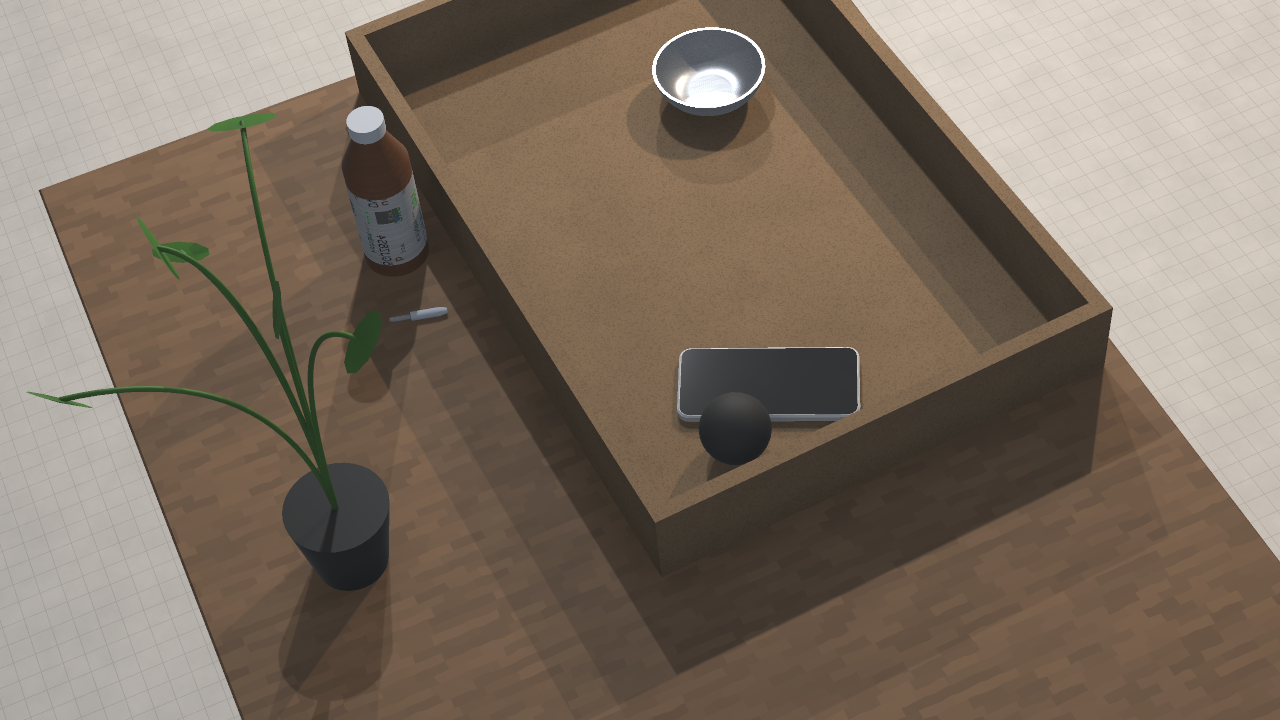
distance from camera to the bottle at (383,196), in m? approx. 1.82m
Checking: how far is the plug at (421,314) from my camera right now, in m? approx. 1.86m
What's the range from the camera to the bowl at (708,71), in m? approx. 2.01m
